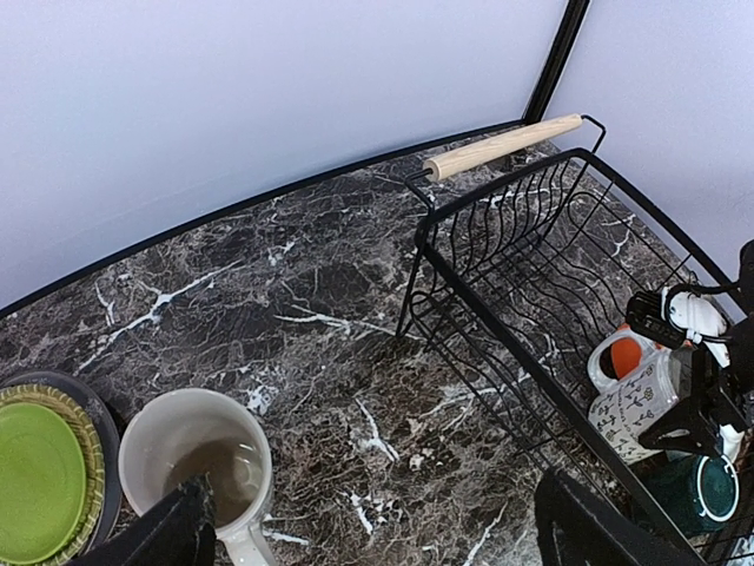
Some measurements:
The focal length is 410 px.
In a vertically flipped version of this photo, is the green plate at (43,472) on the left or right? left
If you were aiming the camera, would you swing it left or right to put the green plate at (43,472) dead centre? left
